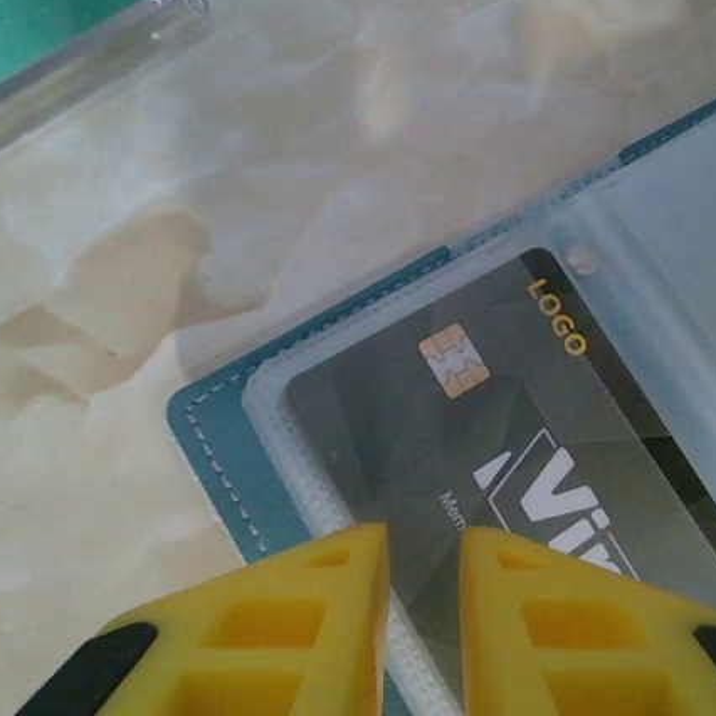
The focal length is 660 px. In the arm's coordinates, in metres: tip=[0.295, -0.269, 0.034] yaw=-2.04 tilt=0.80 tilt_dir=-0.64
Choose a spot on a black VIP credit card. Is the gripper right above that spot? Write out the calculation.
Black VIP credit card: at (491, 409)
Spot straight below the gripper: (413, 558)
Offset right in the image ≈ 0.012 m
Offset up in the image ≈ 0.024 m
Image right, in the arm's axes = (cos(yaw), sin(yaw)) = (cos(-2.04), sin(-2.04)) = (-0.452, -0.892)
Image up, in the arm's axes = (-sin(yaw), cos(yaw)) = (0.892, -0.452)
Move = offset right × image right + offset up × image up = 0.012 × (-0.452, -0.892) + 0.024 × (0.892, -0.452) = (0.016, -0.022) m
Goal = tip + move = (0.295, -0.269) + (0.016, -0.022) = (0.311, -0.291) m
Length of the move = √(0.016² + (-0.022)²) = 0.027 m
Lined up (within 0.02 m)? 0.027 ≥ 0.02, so no
